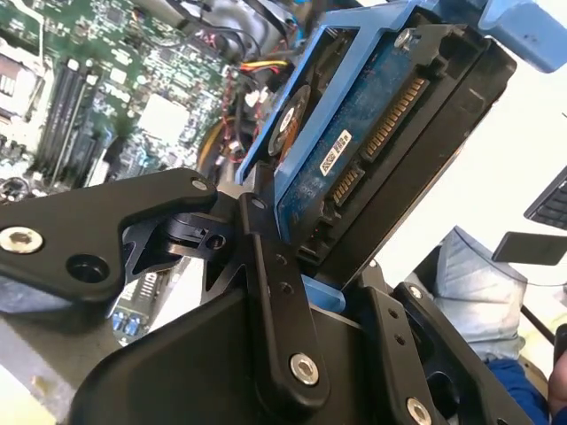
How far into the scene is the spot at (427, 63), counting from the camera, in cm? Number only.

9.1

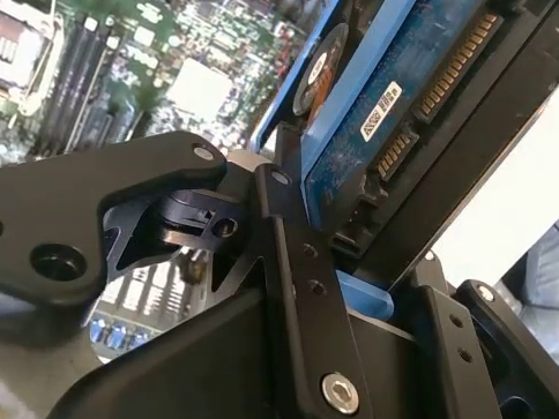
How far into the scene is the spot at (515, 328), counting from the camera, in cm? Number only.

11.1

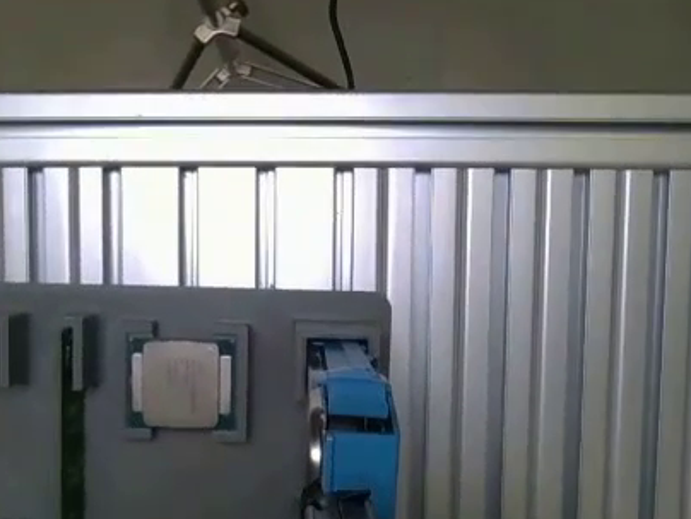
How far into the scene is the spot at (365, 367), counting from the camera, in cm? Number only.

21.9

